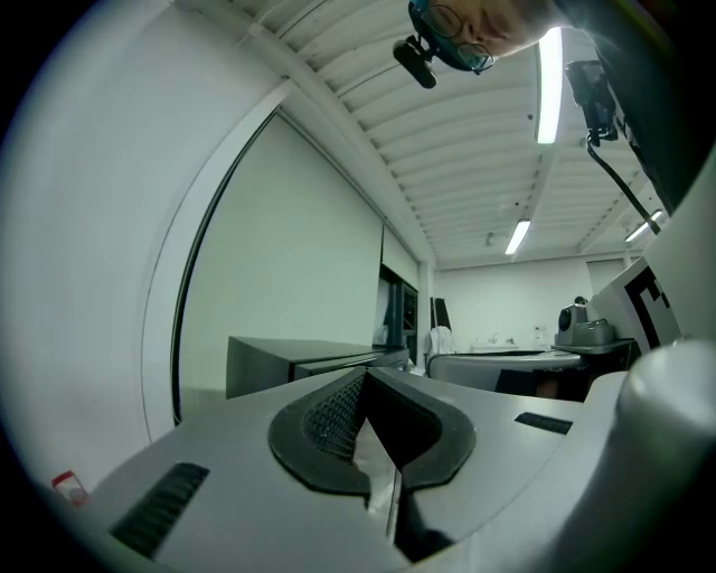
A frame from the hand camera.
distance the fridge located at column 293, row 359 to the spot at column 395, row 234 ... 2.75 m
est. distance the spot at column 405, row 332 to the spot at column 335, row 232 ... 2.25 m
the fridge located at column 293, row 359 observed depth ... 0.24 m
camera depth of the spot at column 455, row 235 ... 3.06 m
